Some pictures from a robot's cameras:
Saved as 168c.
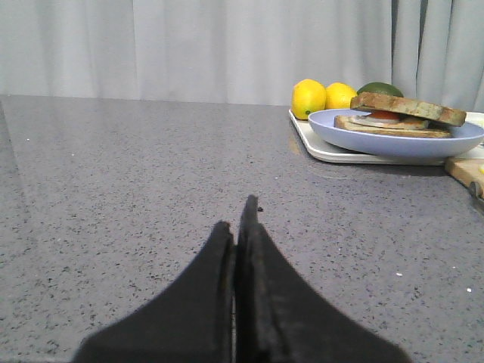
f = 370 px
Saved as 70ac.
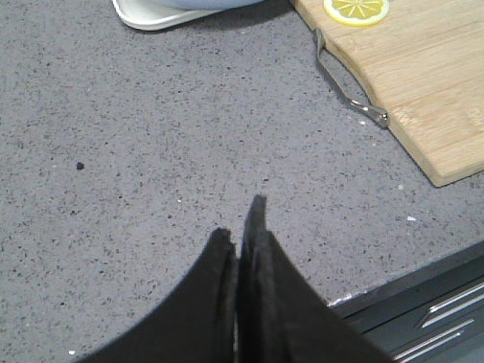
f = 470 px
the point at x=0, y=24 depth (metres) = 0.452
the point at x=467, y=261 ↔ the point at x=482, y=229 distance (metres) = 0.028
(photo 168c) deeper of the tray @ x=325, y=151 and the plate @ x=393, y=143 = tray
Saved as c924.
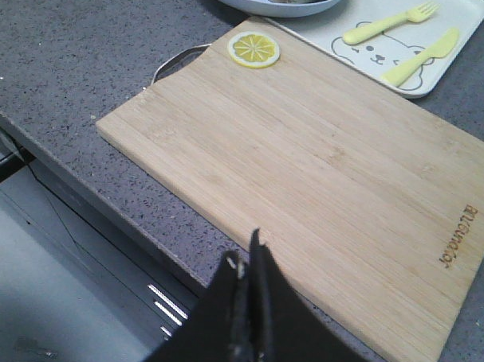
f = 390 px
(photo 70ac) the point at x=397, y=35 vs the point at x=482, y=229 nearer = point at x=482, y=229
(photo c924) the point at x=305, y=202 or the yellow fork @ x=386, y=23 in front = point at x=305, y=202
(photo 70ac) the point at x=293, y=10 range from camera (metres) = 0.444
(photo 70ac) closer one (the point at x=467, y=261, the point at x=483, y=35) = point at x=467, y=261
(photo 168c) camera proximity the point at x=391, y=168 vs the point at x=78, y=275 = point at x=78, y=275
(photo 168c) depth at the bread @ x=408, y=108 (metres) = 0.470
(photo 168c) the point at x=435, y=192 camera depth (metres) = 0.395
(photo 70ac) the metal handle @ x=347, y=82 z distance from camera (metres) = 0.379
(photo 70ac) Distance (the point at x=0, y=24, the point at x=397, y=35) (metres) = 0.370
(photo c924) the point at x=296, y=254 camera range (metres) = 0.304
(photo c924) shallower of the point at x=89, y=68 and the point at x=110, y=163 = point at x=110, y=163
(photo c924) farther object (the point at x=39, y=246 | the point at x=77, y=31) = point at x=39, y=246
